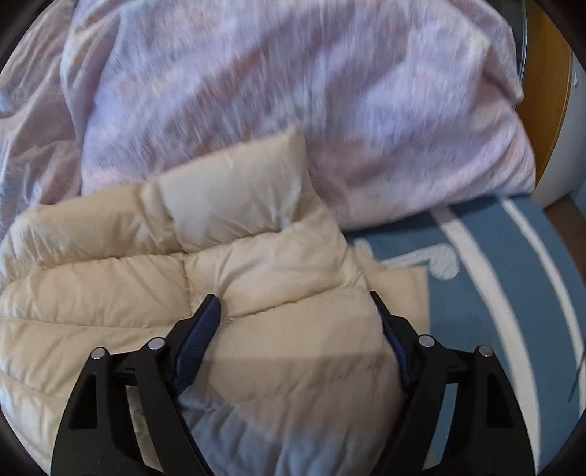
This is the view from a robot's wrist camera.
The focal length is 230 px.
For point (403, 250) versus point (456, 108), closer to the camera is point (456, 108).
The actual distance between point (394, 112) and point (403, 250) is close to 10 cm.
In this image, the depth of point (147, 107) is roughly 11 cm.
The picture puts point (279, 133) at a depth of 13 cm.
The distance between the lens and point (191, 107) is 11 cm.
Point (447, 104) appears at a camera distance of 10 cm.
